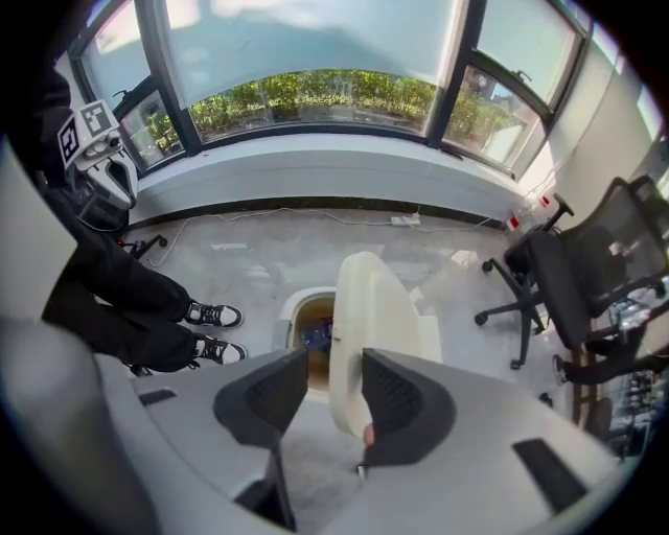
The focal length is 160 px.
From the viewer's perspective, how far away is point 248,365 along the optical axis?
0.067m

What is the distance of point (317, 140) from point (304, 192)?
30.6 cm

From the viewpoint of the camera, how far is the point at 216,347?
52.3 centimetres

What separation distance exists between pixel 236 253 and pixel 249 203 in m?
0.366

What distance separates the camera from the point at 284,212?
3.151 ft

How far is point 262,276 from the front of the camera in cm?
75.8

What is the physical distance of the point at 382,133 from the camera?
76.0 cm

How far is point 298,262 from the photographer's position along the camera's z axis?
0.795 m

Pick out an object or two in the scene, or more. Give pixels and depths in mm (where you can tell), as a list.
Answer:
- bin (298,308): 296 mm
- black office chair (585,273)
- lid (371,335)

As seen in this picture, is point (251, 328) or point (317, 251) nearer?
point (251, 328)

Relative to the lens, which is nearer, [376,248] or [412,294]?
[412,294]

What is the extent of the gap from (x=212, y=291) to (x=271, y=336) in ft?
1.407

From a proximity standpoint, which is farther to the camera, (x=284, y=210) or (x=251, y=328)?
(x=284, y=210)

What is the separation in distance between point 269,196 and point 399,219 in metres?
0.823

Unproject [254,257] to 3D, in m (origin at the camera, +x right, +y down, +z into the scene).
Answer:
(-0.450, -0.071, 0.808)

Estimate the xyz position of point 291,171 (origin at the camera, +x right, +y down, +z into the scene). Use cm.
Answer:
(-24.3, -53.2, 75.0)

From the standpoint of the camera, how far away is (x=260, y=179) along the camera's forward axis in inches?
30.57

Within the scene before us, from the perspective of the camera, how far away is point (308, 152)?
0.655 meters
